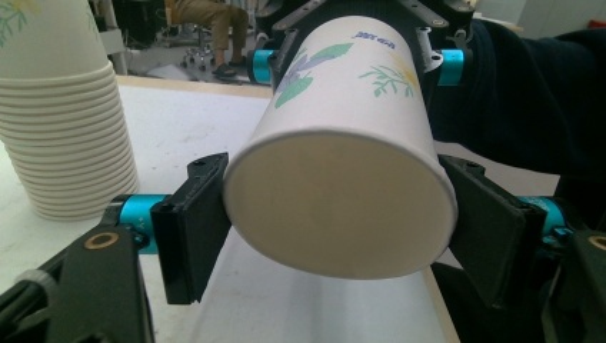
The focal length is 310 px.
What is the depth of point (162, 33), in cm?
300.4
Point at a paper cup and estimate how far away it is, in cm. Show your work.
Pixel: (339, 200)
Edge pixels: (225, 191), (429, 128)
Span in the image = √((429 - 225)² + (191 - 128)²) = 214 px
True span ≈ 5.6 cm
Depth = focal length × true span / span in the image = 310 × 5.6 / 214 = 8.1 cm
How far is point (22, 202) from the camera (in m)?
0.235
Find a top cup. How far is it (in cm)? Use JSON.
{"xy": [52, 45], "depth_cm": 17.3}
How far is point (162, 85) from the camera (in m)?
0.515
